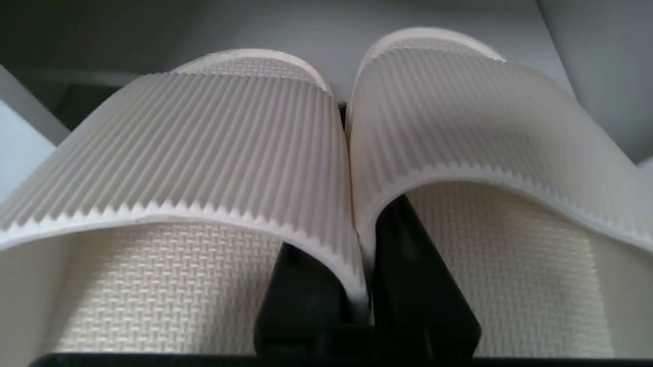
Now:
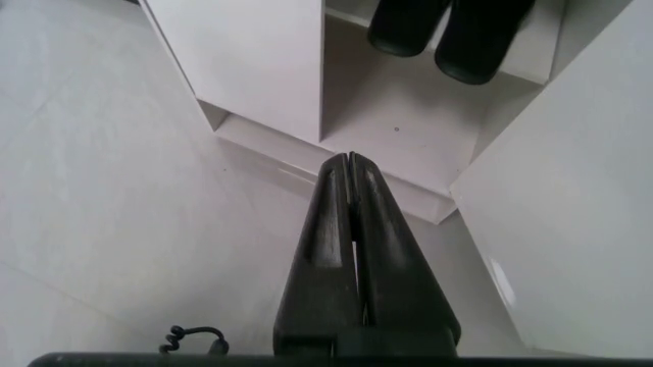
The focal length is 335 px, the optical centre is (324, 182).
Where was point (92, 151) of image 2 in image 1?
out of view
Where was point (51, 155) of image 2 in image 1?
out of view
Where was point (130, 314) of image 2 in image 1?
out of view
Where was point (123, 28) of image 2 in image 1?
out of view
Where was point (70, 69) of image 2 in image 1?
out of view
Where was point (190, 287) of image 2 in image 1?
out of view
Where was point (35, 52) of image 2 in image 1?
out of view
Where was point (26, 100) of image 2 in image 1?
out of view
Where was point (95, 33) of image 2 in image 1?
out of view
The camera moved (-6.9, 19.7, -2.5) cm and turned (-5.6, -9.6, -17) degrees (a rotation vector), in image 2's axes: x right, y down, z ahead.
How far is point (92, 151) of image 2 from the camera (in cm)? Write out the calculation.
In image 1: out of view, so can't triangulate
Depth ~ 78.1 cm
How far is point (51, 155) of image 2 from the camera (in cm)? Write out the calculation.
In image 1: out of view, so can't triangulate
Depth ~ 78.1 cm
